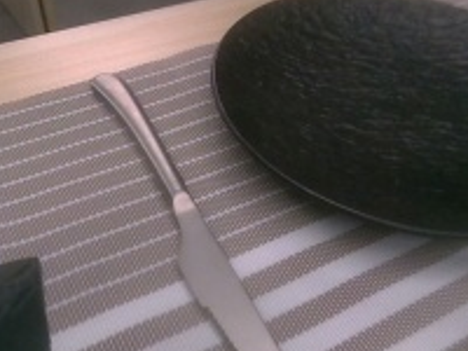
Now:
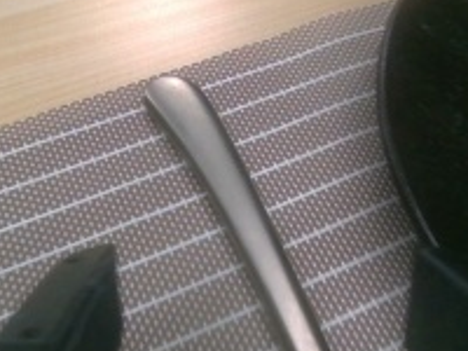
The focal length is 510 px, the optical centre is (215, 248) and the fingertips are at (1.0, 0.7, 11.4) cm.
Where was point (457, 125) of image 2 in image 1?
[259, 86]
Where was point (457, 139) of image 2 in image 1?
[258, 92]
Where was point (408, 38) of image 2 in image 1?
[231, 45]
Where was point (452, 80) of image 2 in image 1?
[257, 66]
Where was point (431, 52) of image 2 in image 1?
[245, 53]
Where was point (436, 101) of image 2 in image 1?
[247, 75]
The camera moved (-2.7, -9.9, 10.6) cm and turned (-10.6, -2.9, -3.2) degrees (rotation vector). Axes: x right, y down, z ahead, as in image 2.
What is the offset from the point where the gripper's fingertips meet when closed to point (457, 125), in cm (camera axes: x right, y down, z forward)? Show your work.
In image 1: (259, 86)
Lens distortion: small
Corrected for the turn = (259, 86) rotated by (10.6, 2.9, 3.2) degrees = (302, -23)
Disparity in x = 302 - 457 = -155 px
Pixels from centre = 302 - 215 = 87 px
Depth = (focal length * move right - pixels from centre * move ahead) / disparity = (510 * (-2.7) - 87 * 10.6) / (-155) = (-1377 - 922.2) / (-155) = -2299.2 / (-155) = 14.8 cm
Right of the camera = (x - centre x) * depth / focal length = (457 - 215) * 14.8 / 510 = 7.0 cm
Down from the camera = (y - centre y) * depth / focal length = (125 - 248) * 14.8 / 510 = -3.6 cm
From the fingertips = (right, down, depth) - fingertips = (7.0, -3.6, 14.8) - (1.0, 0.7, 11.4) = (6.0, -4.3, 3.4) cm
Is that point where the fingertips would close? no
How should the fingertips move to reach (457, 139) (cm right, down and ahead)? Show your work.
In image 1: (258, 92)
Lens distortion: small
Corrected for the turn = (258, 92) rotated by (10.6, 2.9, 3.2) degrees = (301, -16)
Disparity in x = 301 - 457 = -156 px
Pixels from centre = 301 - 215 = 86 px
Depth = (focal length * move right - pixels from centre * move ahead) / disparity = (510 * (-2.7) - 86 * 10.6) / (-156) = (-1377 - 911.6) / (-156) = -2288.6 / (-156) = 14.7 cm
Right of the camera = (x - centre x) * depth / focal length = (457 - 215) * 14.7 / 510 = 7.0 cm
Down from the camera = (y - centre y) * depth / focal length = (139 - 248) * 14.7 / 510 = -3.1 cm
From the fingertips = (right, down, depth) - fingertips = (7.0, -3.1, 14.7) - (1.0, 0.7, 11.4) = (6.0, -3.8, 3.3) cm
Is that point where the fingertips would close? no
